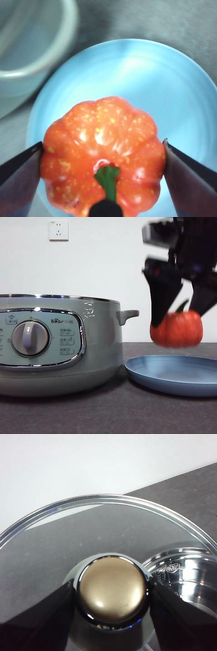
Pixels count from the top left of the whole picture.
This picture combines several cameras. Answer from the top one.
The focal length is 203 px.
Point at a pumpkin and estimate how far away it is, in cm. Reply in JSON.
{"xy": [103, 154], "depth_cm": 10.3}
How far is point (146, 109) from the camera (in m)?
0.234
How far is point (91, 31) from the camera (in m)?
0.243
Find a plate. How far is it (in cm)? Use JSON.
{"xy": [171, 81], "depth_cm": 23.3}
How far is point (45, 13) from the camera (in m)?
0.243
